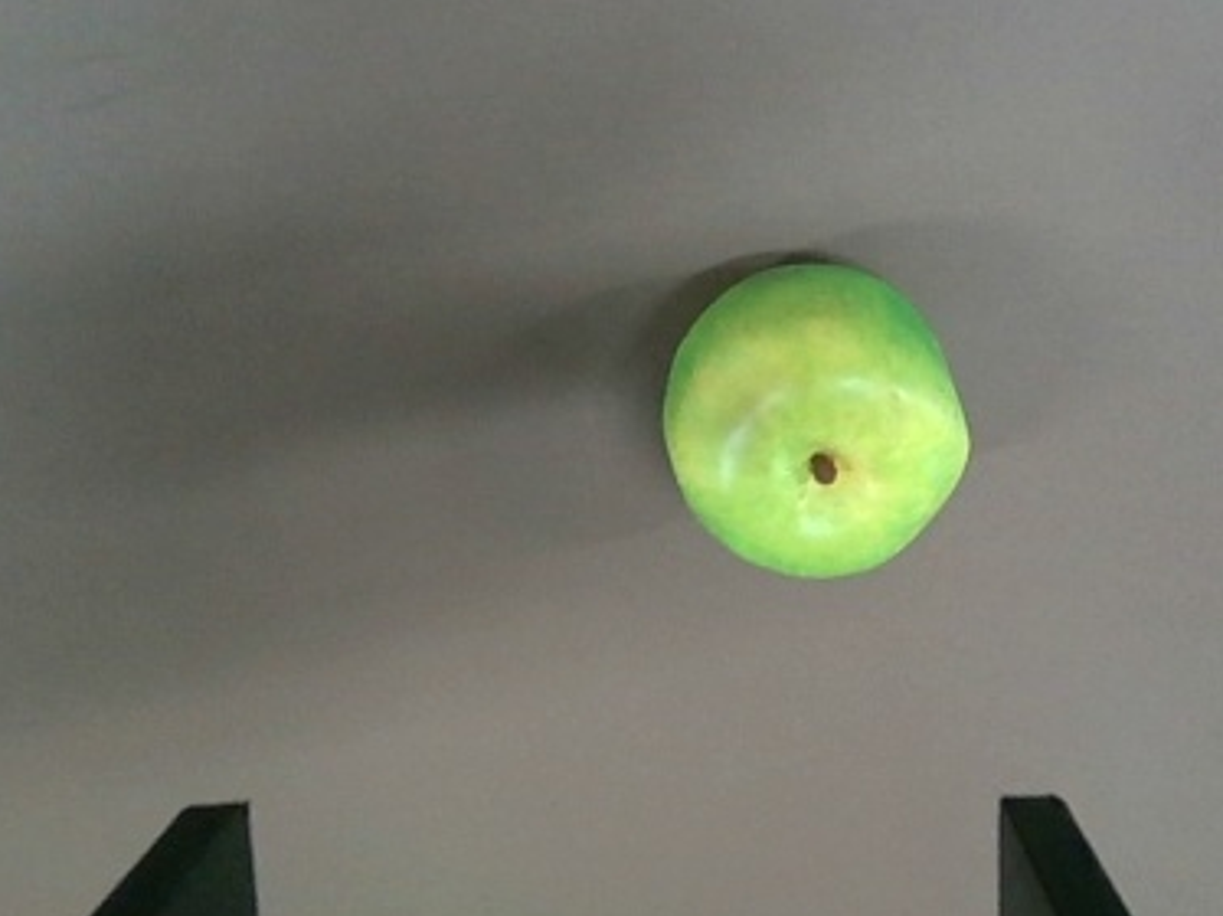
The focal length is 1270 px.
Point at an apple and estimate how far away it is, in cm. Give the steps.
Position in the image: (819, 417)
Edge pixels: (743, 283), (882, 561)
Span in pixels = √((882 - 743)² + (561 - 283)²) = 311 px
Physical span ≈ 8.2 cm
Depth = focal length · physical span / span in pixels = 1270 · 8.2 / 311 = 33.5 cm
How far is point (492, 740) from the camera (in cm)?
43.4
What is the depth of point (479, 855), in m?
0.459
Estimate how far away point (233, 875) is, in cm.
14.4
